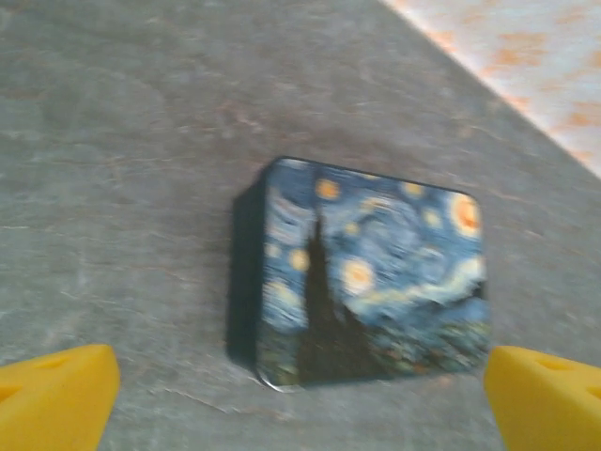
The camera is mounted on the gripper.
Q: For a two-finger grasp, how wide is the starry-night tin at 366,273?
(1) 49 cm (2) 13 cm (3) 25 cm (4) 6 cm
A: (2)
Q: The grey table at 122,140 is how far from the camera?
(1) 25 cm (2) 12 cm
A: (1)
